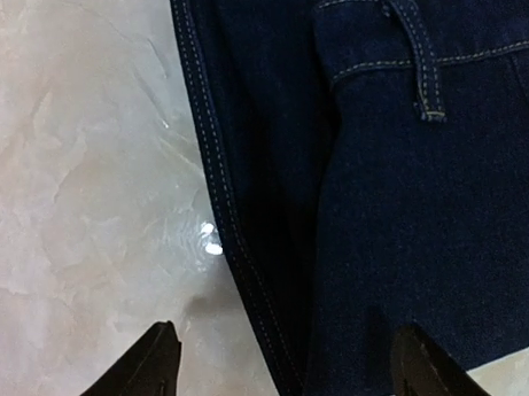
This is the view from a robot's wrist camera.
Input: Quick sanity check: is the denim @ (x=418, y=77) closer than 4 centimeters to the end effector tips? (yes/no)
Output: No
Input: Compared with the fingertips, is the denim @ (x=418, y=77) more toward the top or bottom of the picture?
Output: Top
